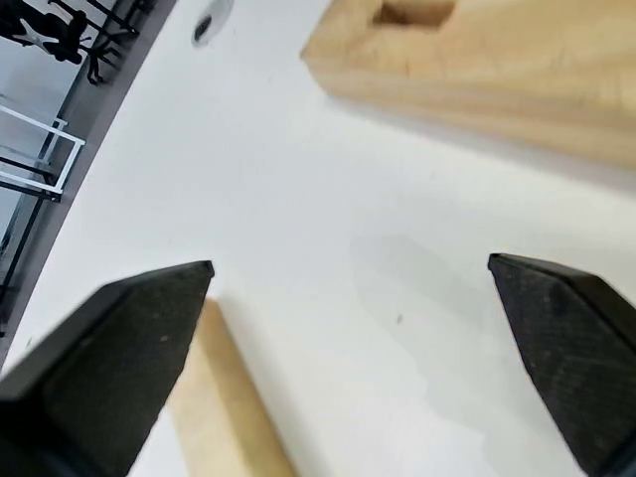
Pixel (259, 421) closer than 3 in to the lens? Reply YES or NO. NO
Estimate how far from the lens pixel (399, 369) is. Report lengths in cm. Around 11.2 cm.
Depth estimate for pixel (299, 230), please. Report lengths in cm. That's 15.9 cm.
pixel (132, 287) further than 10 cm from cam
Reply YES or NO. NO
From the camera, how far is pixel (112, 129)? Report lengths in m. Estimated at 0.372 m.
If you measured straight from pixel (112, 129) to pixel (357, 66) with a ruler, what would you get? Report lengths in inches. Estimated: 14.8 in.
